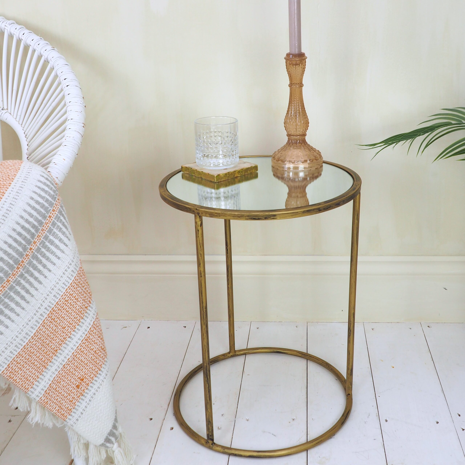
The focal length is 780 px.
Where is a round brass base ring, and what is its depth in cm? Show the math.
Location: (272, 452)
Endpoints: (174, 411), (351, 400)
Apparent span = √((351 − 174)² + (411 − 400)²) = 177 px
Actual span ≈ 37.8 cm
Distance from the camera = focal length × actual span / apparent span = 780 × 37.8 / 177 = 166.6 cm
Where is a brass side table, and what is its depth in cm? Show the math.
Location: (261, 207)
Endpoints: (247, 456), (270, 158)
Apparent span = √((270 − 247)² + (456 − 158)²) = 299 px
Actual span ≈ 59.8 cm
Distance from the camera = focal length × actual span / apparent span = 780 × 59.8 / 299 = 156.0 cm
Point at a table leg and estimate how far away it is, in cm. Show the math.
Location: (205, 328)
Endpoints: (197, 214), (210, 441)
Apparent span = √((210 − 197)² + (441 − 214)²) = 227 px
Actual span ≈ 45.6 cm
Distance from the camera = focal length × actual span / apparent span = 780 × 45.6 / 227 = 156.7 cm
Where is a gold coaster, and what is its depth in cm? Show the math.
Location: (221, 173)
Endpoints: (183, 172), (257, 170)
Apparent span = √((257 − 183)² + (172 − 170)²) = 74 px
Actual span ≈ 15.7 cm
Distance from the camera = focal length × actual span / apparent span = 780 × 15.7 / 74 = 165.5 cm
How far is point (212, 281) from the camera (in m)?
2.099
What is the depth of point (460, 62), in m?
1.849
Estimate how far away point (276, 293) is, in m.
2.083
